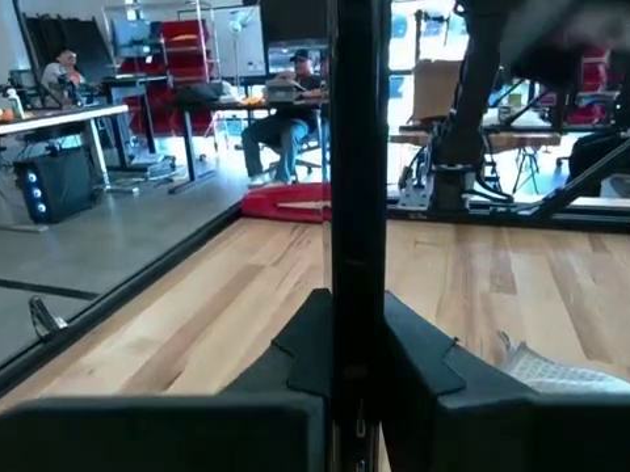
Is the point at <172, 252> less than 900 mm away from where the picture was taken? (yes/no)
Yes.
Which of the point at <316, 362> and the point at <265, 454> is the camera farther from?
The point at <316, 362>.
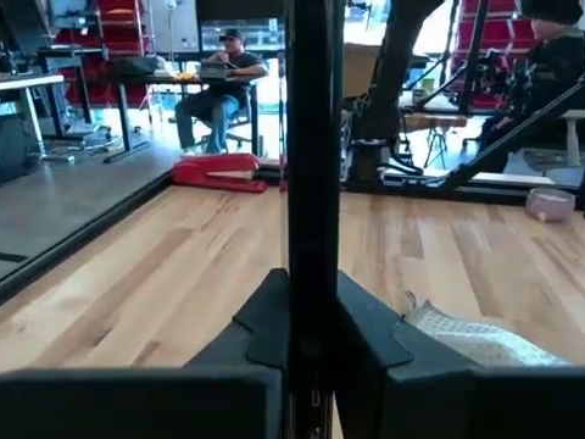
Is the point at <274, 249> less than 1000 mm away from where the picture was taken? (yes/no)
Yes.
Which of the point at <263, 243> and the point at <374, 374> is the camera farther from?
The point at <263, 243>.
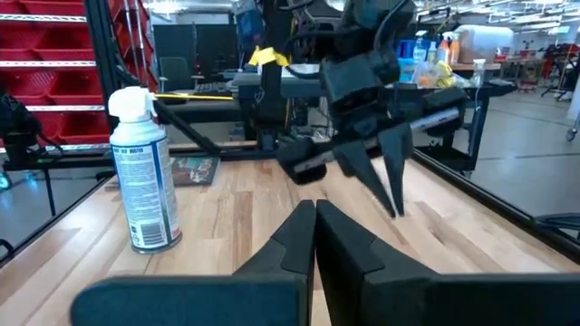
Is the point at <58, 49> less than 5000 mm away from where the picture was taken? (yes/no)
Yes.
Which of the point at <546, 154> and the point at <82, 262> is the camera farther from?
The point at <546, 154>.
